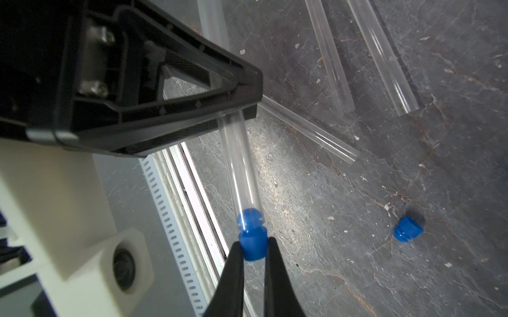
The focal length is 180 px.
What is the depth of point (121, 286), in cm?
7.6
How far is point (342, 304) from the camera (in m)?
0.206
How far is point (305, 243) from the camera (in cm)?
22.0
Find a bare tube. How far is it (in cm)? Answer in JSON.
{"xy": [344, 151], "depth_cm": 19.0}
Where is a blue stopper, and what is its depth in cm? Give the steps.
Position in the image: (408, 229)
Endpoints: (398, 239), (415, 222)
Apparent size = sqrt((415 - 398)**2 + (239 - 222)**2) = 24 px
Physical size ~ 2.1 cm
Depth = focal length * physical size / apparent size = 180 * 2.1 / 24 = 15.8 cm
